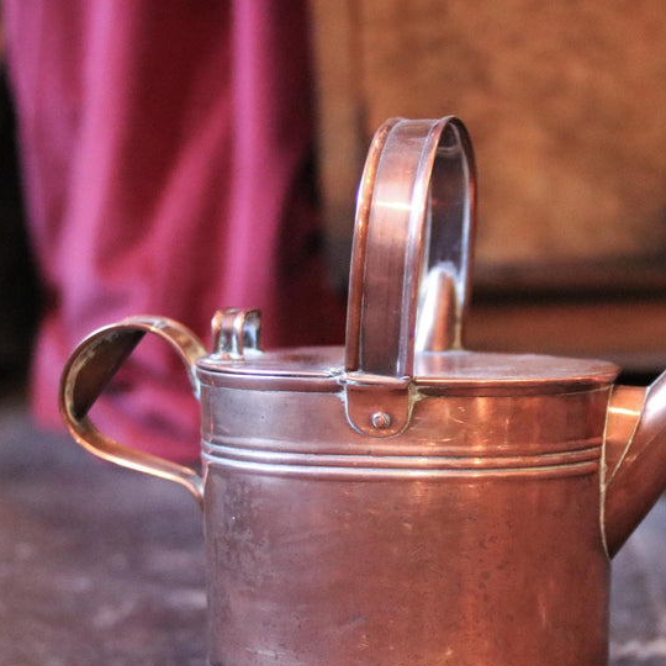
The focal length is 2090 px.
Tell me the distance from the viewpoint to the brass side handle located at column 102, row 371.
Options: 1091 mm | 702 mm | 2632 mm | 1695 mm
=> 1091 mm
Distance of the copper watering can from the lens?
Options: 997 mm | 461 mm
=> 997 mm
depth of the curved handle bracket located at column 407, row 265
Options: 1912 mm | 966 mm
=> 966 mm
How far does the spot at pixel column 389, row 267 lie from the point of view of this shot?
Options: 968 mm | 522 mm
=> 968 mm
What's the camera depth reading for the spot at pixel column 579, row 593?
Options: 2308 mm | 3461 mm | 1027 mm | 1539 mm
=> 1027 mm
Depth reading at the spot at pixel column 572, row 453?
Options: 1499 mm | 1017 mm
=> 1017 mm
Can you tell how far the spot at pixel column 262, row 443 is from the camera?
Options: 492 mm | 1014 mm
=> 1014 mm
